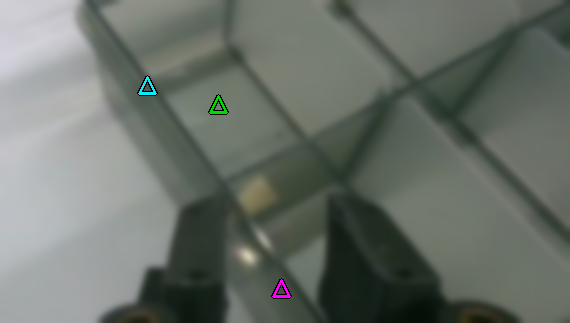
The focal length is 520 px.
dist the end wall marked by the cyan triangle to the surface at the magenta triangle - 48 mm
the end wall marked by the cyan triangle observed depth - 104 mm
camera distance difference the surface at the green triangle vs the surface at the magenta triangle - 73 mm
